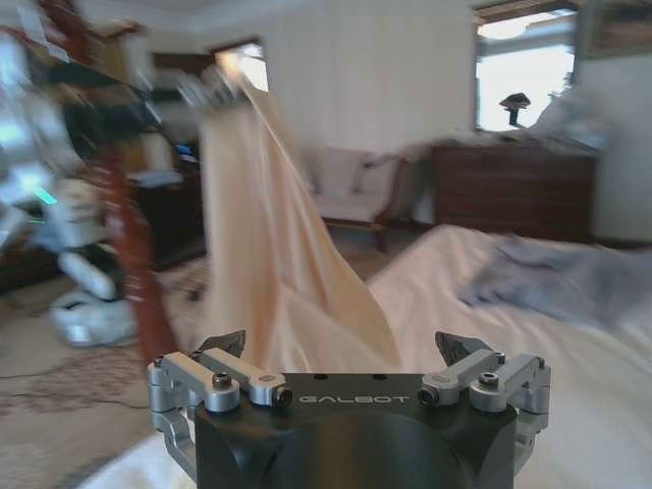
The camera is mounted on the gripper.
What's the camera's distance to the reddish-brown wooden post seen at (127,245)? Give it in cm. 85.8 centimeters
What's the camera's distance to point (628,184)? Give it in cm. 288.8 centimeters
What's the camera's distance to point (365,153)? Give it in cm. 403.1 centimeters
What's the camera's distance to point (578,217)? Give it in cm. 272.1 centimeters
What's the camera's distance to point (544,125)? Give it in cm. 272.8 centimeters
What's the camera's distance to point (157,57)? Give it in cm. 446.7 centimeters
